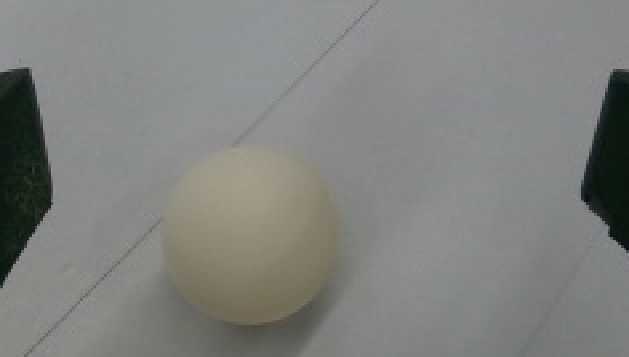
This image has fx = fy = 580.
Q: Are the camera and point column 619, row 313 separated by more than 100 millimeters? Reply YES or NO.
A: YES
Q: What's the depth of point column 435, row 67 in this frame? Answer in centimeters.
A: It's about 17.6 centimeters away.
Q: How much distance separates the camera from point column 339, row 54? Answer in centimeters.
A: Estimated at 17.3 centimeters.
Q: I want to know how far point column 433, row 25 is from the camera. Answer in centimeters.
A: About 18.1 centimeters.
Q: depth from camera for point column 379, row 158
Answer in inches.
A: Its depth is about 6.4 inches.
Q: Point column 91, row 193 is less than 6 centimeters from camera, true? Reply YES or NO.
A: NO
